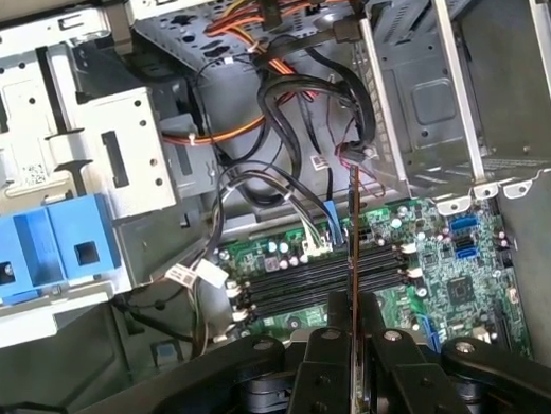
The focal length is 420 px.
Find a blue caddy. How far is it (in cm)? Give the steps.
Location: (50, 245)
Edge pixels: (33, 209), (52, 285)
Apparent size = sqrt((52 - 33)**2 + (285 - 209)**2) = 78 px
Real size ~ 3.9 cm
Depth = focal length * real size / apparent size = 420 * 3.9 / 78 = 21.0 cm
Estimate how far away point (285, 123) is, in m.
0.298
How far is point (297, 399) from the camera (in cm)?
8.0
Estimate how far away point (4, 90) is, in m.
0.209
